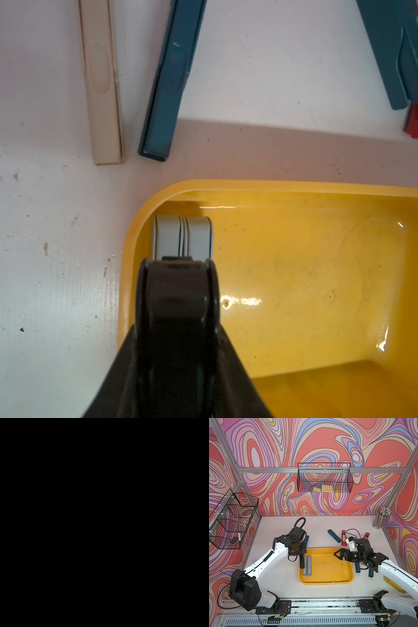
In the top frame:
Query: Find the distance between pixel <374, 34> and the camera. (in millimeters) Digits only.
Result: 273
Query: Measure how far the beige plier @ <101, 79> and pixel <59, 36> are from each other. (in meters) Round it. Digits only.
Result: 0.06
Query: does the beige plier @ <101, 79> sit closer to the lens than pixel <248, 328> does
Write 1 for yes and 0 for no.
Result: 1
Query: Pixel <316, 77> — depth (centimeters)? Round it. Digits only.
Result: 26
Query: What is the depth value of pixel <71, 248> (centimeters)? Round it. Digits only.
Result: 20
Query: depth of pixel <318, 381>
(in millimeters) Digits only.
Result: 313
